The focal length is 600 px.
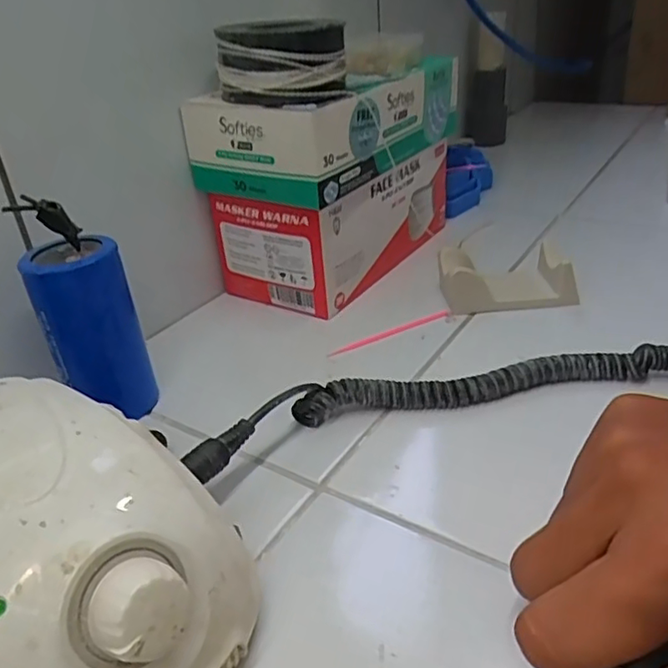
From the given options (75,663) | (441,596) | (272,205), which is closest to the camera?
(75,663)

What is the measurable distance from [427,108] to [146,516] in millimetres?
369

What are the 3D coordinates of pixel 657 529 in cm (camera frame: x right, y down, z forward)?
(9.4, 5.7, 17.4)

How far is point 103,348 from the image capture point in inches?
13.08

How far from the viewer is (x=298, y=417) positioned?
1.097 feet

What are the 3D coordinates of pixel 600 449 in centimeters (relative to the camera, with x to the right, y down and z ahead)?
(9.4, 4.1, 21.2)

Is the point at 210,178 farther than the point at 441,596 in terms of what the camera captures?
Yes

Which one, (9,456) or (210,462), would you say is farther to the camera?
(210,462)

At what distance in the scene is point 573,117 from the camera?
2.996ft

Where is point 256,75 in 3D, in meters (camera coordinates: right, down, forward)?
(-0.046, -0.154, 0.358)

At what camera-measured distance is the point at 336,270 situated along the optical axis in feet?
1.39

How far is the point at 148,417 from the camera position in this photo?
0.35 m

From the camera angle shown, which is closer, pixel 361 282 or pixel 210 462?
pixel 210 462

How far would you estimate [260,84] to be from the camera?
0.36 metres

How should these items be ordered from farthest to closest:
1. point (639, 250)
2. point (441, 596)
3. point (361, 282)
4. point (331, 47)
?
point (639, 250) > point (361, 282) > point (331, 47) > point (441, 596)

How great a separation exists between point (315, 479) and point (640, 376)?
19.1 cm

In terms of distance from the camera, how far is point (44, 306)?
0.31 meters

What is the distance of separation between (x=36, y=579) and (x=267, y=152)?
274mm

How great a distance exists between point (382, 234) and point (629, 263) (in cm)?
23.7

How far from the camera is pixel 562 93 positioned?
1041 millimetres

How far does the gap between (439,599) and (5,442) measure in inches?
6.93

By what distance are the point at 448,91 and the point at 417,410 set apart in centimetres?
27.6

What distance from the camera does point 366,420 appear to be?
337mm
